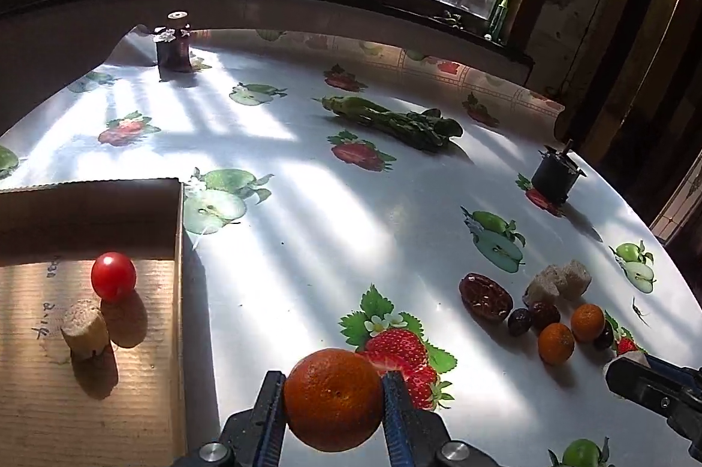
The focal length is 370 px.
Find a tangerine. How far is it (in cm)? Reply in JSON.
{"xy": [331, 391], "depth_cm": 10.4}
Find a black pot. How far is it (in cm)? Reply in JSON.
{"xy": [557, 172], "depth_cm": 42.3}
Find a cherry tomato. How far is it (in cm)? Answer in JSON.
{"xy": [114, 272], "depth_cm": 18.8}
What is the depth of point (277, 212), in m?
0.293
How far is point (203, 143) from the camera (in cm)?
34.2
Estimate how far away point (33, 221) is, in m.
0.215
